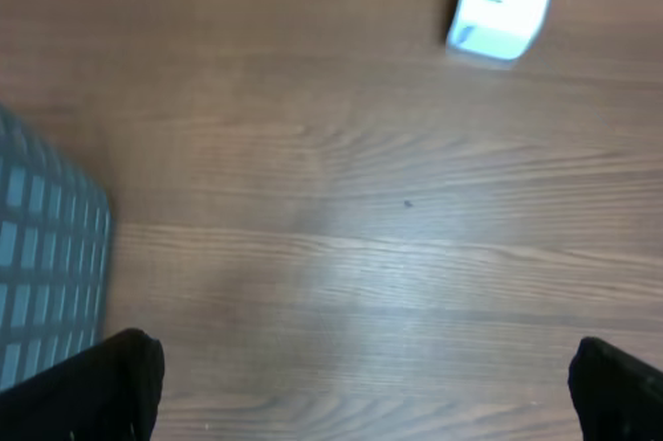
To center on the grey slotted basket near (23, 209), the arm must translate left.
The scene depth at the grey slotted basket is 11 inches.
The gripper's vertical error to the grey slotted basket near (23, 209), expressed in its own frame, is 2 inches down.
